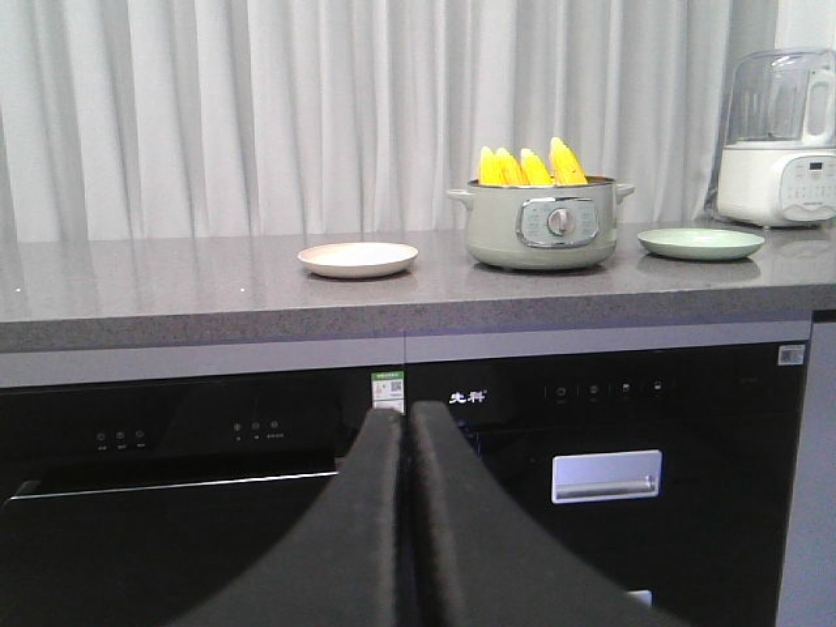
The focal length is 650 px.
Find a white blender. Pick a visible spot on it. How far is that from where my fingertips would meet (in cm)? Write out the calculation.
Where the fingertips would meet: pixel (404, 448), depth ≈ 12.0 cm
White blender: pixel (796, 137), depth ≈ 137.1 cm
Ahead = object depth − fingertip depth = 137.1 − 12.0 = 125.1 cm
Right of the fingertips ≈ 82.4 cm
Down from the fingertips ≈ -34.2 cm
Distance = √(ahead² + right² + down²) = √(125.1² + 82.4² + (-34.2)²) = 153.7 cm
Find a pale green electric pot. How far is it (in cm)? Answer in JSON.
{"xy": [542, 226], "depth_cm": 95.0}
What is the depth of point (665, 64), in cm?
144.6
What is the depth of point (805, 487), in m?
0.994
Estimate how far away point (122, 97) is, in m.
1.386
